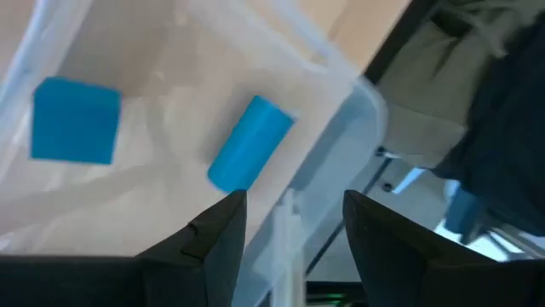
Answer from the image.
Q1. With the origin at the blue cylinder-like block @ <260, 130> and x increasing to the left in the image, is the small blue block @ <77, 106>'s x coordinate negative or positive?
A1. positive

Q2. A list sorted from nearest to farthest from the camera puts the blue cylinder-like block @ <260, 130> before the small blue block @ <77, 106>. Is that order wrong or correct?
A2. wrong

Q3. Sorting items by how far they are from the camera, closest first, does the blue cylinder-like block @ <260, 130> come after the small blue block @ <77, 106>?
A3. yes

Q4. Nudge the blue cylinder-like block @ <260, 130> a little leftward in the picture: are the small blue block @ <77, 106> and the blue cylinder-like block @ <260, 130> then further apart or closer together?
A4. closer together

